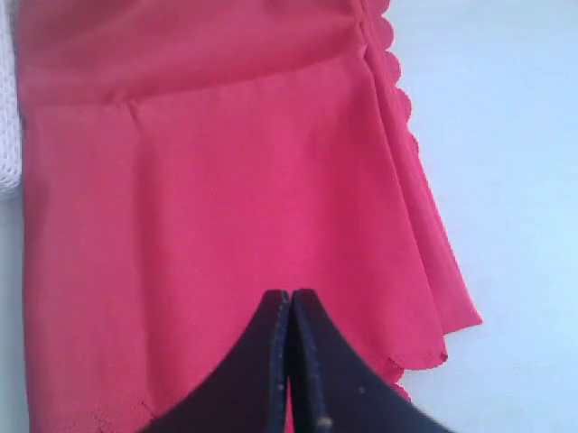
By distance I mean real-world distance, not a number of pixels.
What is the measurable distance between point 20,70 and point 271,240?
239 mm

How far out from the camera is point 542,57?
1.230ft

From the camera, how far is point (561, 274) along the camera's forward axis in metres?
0.337

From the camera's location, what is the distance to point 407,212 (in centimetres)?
32.2

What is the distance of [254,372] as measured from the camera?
3.05 inches

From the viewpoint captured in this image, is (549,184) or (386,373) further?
(549,184)

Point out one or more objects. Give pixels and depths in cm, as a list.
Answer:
- red cloth (227, 180): 34.8 cm

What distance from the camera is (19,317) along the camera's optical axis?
1.129 ft

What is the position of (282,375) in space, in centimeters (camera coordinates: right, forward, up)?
(-0.1, 8.0, -3.2)

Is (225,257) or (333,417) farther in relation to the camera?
(225,257)

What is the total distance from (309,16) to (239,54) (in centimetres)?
6.4

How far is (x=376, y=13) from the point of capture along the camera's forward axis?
14.67 inches

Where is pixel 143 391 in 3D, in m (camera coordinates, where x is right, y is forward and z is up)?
(-0.104, 0.323, -0.139)

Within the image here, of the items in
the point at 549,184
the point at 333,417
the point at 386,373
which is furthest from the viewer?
the point at 549,184

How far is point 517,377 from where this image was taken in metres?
0.322

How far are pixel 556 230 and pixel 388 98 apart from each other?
0.164 metres

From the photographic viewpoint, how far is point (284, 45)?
363 millimetres

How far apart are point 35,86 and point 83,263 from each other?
0.146m
